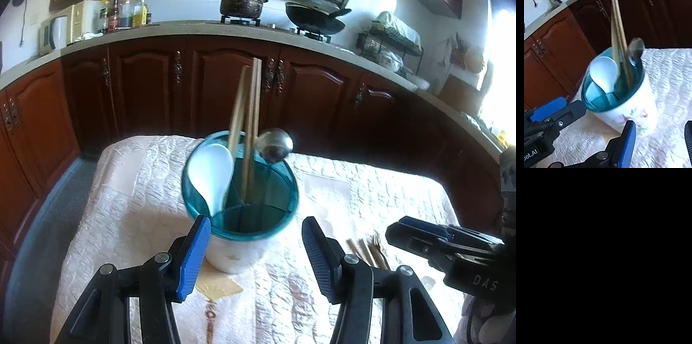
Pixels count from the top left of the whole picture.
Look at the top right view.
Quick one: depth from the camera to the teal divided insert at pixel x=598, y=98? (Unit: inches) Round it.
Approximately 11 inches.
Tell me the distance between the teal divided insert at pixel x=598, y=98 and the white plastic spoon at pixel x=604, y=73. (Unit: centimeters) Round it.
Roughly 5 centimeters in a straight line.
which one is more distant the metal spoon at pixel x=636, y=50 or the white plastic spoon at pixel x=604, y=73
the white plastic spoon
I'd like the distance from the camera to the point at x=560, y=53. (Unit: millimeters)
Close to 1279 millimeters.
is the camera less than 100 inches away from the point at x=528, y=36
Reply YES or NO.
YES
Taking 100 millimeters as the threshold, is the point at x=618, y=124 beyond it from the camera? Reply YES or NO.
YES
